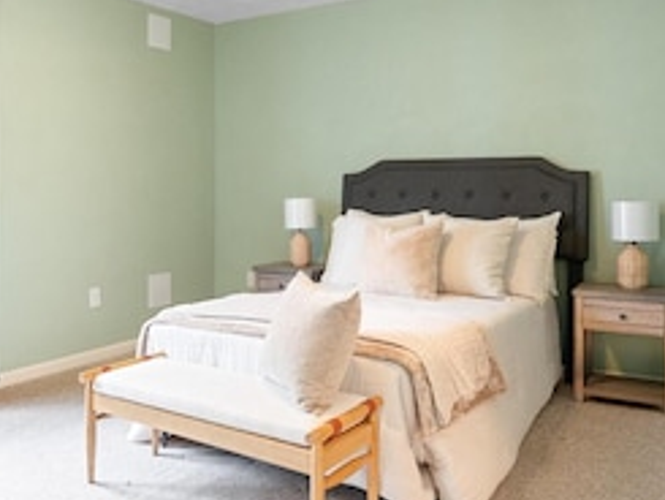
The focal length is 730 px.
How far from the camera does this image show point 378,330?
301 centimetres

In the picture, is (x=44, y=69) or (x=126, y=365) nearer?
(x=126, y=365)

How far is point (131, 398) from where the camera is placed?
2.77m

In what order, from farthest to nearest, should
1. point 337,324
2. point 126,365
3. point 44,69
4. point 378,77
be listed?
point 378,77
point 44,69
point 126,365
point 337,324

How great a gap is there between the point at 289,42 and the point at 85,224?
1.99 metres

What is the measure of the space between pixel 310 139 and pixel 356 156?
389 mm

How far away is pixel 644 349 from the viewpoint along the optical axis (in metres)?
4.35

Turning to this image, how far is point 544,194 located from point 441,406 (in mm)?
2128

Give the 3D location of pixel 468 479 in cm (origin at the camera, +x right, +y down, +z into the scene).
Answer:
(47, 81, 276)

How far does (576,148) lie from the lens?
4.44 m

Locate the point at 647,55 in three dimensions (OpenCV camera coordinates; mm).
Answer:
(1740, -1107, 4215)

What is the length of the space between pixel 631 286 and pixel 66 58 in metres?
3.53

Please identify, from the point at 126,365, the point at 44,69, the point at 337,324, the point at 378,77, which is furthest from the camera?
the point at 378,77

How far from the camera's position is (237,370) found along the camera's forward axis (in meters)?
2.97

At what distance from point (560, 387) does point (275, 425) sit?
2.44 metres

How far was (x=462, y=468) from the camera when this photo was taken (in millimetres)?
2761

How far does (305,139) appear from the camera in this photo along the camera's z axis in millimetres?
5279

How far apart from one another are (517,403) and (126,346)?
2709 millimetres

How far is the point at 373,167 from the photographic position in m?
4.97

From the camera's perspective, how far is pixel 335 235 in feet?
14.9

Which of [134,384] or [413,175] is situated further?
[413,175]

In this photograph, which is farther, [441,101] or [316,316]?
[441,101]

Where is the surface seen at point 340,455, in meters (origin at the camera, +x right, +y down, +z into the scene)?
(0.01, 0.66, 2.47)
